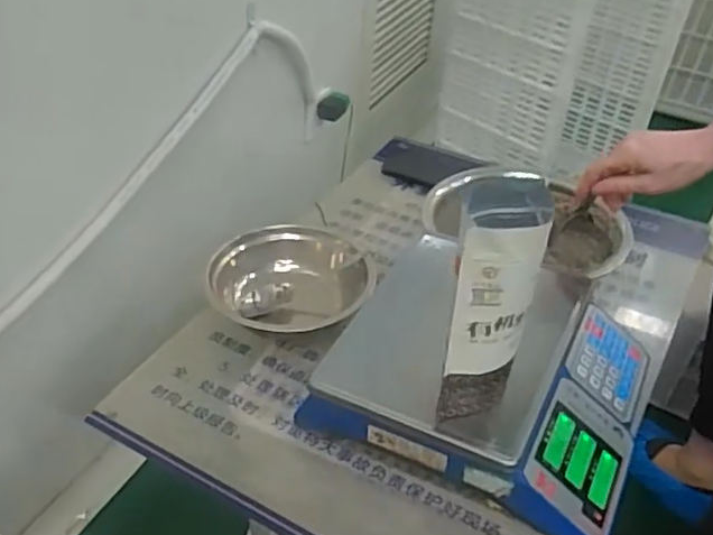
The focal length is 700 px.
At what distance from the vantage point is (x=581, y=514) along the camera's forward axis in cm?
67.1

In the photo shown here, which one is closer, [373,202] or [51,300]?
[51,300]

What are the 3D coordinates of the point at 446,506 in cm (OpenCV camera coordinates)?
(9.4, 25.2, 72.4)

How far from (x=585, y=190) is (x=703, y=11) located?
1.55 m

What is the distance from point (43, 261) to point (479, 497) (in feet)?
1.82

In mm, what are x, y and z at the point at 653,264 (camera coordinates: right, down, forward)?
(432, 0, 1068)

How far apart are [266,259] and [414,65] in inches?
37.85

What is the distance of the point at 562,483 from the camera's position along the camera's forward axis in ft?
2.22

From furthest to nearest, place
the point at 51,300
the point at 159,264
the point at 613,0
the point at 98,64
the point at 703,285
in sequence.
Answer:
the point at 613,0 > the point at 703,285 > the point at 159,264 > the point at 51,300 > the point at 98,64

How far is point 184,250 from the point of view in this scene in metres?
1.09

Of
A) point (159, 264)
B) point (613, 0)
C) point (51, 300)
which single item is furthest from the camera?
point (613, 0)

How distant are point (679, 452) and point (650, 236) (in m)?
0.35

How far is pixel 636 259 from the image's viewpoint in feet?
3.51

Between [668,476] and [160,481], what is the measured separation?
826 millimetres

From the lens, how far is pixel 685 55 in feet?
7.29

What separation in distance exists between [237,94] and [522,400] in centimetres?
68.9

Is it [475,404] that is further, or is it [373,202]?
[373,202]

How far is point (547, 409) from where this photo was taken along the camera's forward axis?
0.71m

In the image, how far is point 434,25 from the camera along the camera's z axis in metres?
1.66

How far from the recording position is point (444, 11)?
5.338 feet

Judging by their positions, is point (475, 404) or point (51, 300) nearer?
point (475, 404)

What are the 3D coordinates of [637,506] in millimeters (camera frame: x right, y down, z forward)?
(485, 418, 1219)

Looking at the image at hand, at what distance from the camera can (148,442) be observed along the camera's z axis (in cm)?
76.8
